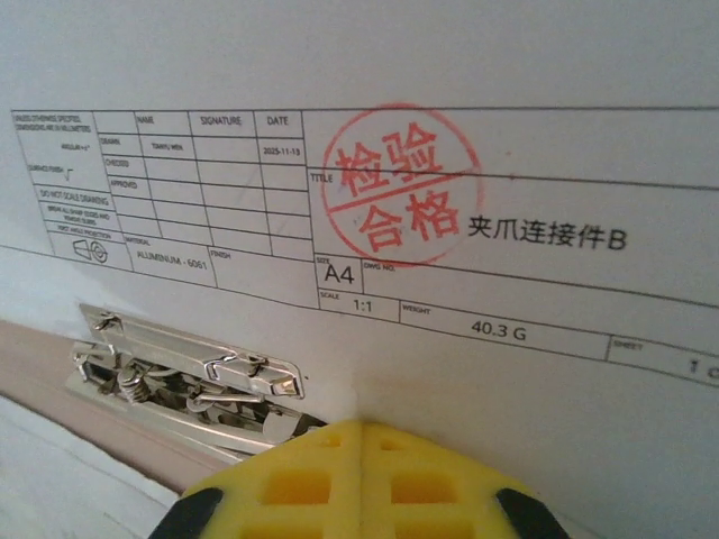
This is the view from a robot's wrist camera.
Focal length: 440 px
how far away is pixel (x=646, y=428) from the camera in this shot
Round it.
Answer:
About 6 centimeters.
i need the depth for pixel (x=539, y=468)
Round it.
Answer:
Pixel (x=539, y=468) sits about 8 centimeters away.
Tell me the distance from the viewpoint to pixel (x=682, y=510). Round it.
Answer:
It's about 7 centimeters away.
Quick one: depth of pixel (x=117, y=400)? Round it.
Answer:
About 13 centimeters.
At what distance from the camera does pixel (x=428, y=402) appear? Round it.
Answer:
Looks like 8 centimeters.
Tell me the distance from the viewpoint to pixel (x=69, y=71). Round it.
Answer:
Somewhere near 9 centimeters.
